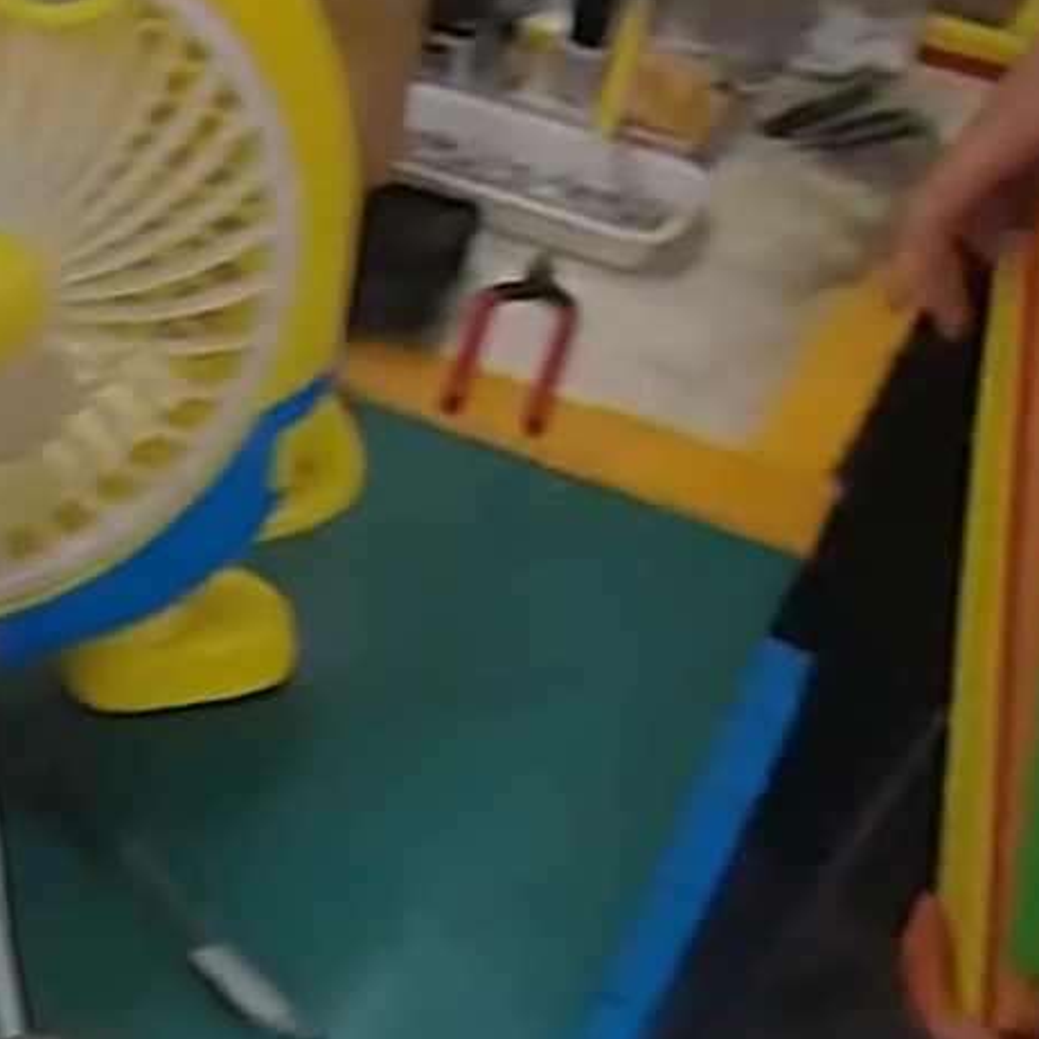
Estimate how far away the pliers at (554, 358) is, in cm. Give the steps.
Opposite edges: (548, 256), (441, 411)
True span across the view ≈ 8.2 cm
Apparent span = sqrt((548 - 441)^2 + (411 - 256)^2) = 188 px
Focal length ≈ 1790 px
Distance from the camera = focal length * true span / apparent span = 1790 * 8.2 / 188 = 78.1 cm
